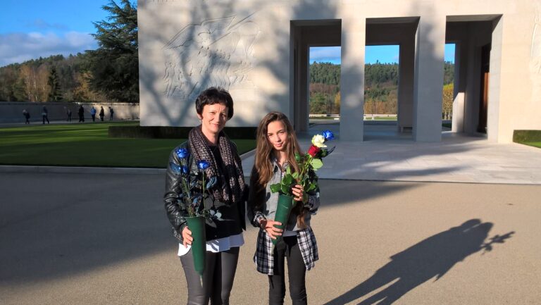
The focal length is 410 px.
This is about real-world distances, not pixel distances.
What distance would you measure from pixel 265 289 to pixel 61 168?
26.6ft

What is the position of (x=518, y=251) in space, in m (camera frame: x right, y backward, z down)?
(2.64, -4.41, 1.05)

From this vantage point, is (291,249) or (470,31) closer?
(291,249)

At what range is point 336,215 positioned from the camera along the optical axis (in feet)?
19.4

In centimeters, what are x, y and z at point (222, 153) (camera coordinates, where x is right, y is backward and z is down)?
(-28, -239, 0)

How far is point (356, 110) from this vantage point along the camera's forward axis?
18750 mm

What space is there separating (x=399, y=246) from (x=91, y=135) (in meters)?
19.9

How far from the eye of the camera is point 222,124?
2.36 m

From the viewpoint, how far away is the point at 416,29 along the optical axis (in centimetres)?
1925

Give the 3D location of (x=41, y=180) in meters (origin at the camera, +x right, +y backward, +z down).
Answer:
(-4.86, -8.80, 0.60)

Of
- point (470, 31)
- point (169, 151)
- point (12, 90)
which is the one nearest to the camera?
point (169, 151)

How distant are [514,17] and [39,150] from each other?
19296 millimetres

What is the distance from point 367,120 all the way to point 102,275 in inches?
1820

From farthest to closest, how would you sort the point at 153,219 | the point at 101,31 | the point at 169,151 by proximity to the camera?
the point at 101,31, the point at 169,151, the point at 153,219

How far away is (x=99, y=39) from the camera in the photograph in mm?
40406

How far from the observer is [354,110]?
18766 mm

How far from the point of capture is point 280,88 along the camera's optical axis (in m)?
19.4

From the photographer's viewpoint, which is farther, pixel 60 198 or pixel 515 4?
pixel 515 4

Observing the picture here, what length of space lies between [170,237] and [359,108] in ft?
49.3

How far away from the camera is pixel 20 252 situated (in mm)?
4414

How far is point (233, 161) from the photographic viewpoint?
2.41 meters

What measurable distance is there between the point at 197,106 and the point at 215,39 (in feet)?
59.2

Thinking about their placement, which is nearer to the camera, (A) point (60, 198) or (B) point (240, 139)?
(A) point (60, 198)
